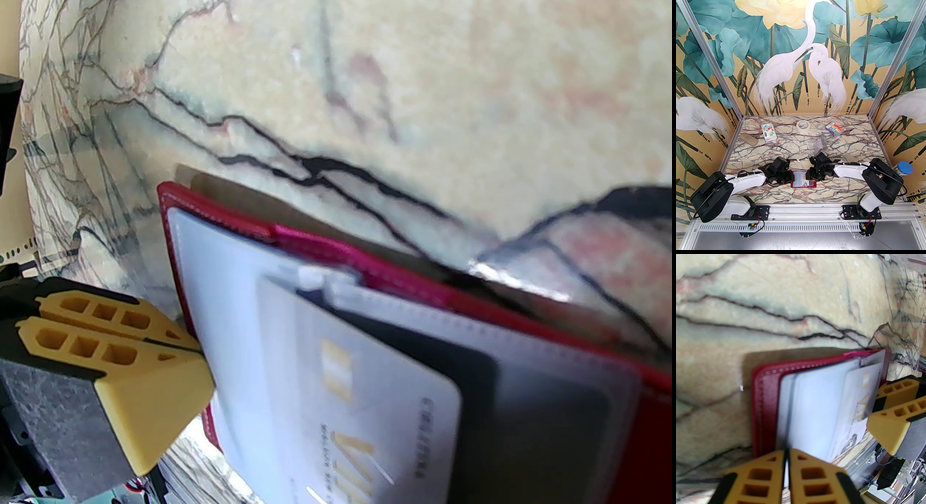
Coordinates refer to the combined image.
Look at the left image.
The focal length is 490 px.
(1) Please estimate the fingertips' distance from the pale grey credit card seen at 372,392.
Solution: approx. 1.1 inches
